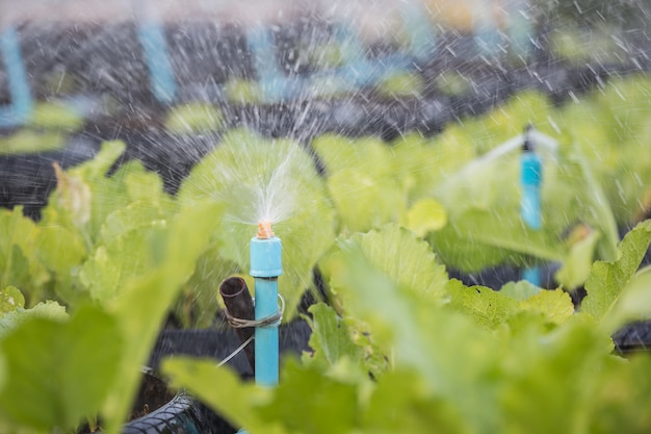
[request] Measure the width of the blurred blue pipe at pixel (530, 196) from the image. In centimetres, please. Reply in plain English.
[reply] For the blurred blue pipe at pixel (530, 196), the width is 2.1 centimetres.
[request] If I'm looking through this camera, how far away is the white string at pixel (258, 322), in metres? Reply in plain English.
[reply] Seen from the camera, the white string at pixel (258, 322) lies at a depth of 1.034 metres.
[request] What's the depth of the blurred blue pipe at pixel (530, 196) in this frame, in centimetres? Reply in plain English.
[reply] Relative to the camera, the blurred blue pipe at pixel (530, 196) sits at a depth of 165.1 centimetres.
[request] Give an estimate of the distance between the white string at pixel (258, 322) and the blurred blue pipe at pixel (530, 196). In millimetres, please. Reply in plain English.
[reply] The vector from the white string at pixel (258, 322) to the blurred blue pipe at pixel (530, 196) has a length of 705 millimetres.
